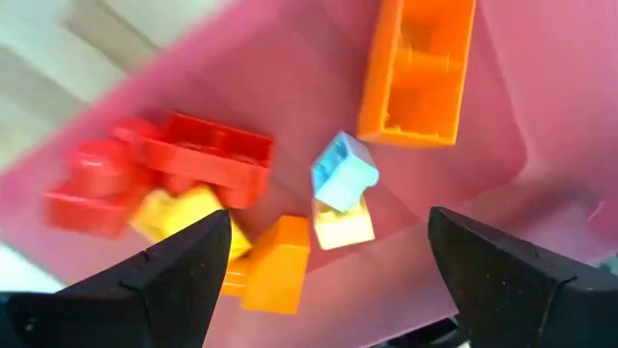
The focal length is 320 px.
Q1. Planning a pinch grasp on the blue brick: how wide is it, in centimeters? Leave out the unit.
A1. 4.0

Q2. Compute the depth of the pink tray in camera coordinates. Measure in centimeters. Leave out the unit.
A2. 17.3

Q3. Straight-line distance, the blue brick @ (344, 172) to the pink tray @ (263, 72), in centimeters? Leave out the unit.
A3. 7.0

